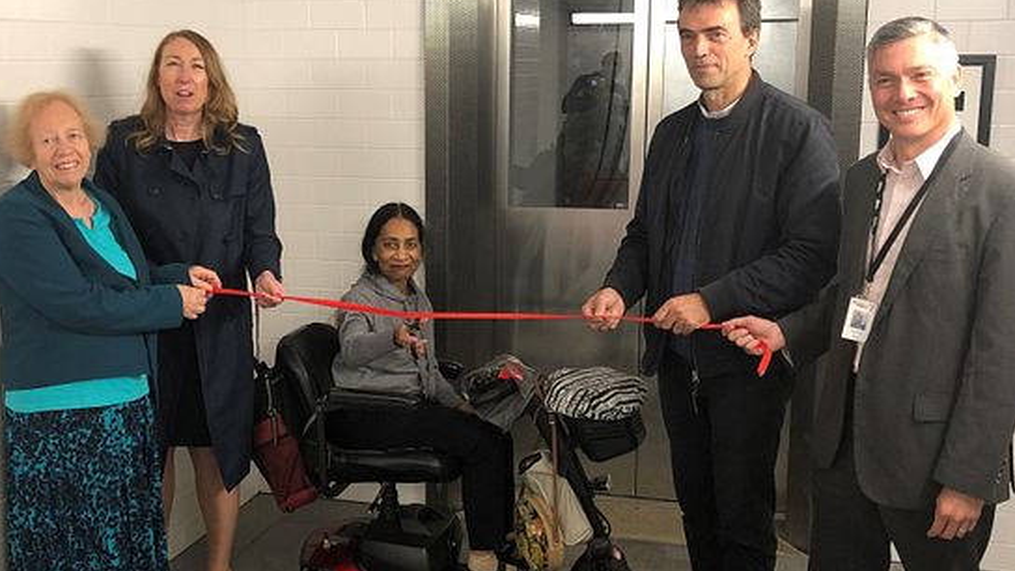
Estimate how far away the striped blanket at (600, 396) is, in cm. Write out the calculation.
Edges: (542, 392), (646, 392)
Physical span ≈ 29.4 cm
Apparent span = 646 − 542 = 104 px
Focal length ≈ 1160 px
Distance from the camera = focal length × physical span / apparent span = 1160 × 29.4 / 104 = 327.9 cm
